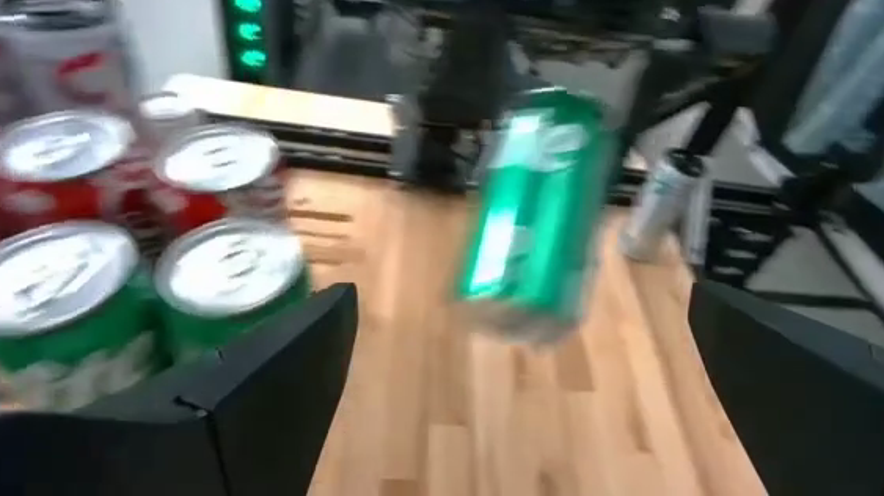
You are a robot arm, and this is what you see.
Sweeping the gripper from the image's right edge toward its left edge, which object does it meet first, the silver can at (x=58, y=25) or the red can at (x=219, y=168)?
A: the red can
B: the silver can
A
Which way, rightward or leftward in the camera's view, must the green can at (x=233, y=278) be slid to knock into the silver can at (x=58, y=25)?
A: rightward
B: leftward
B
Suppose the lens faces north horizontally: is the green can at (x=233, y=278) more to the east or west of the image centre?
A: east
B: west
B
Suppose a fan blew on the red can at (x=219, y=168) from the side that faces away from the centre of the picture. Which way would it get pushed, left or right?
A: right
B: left
A
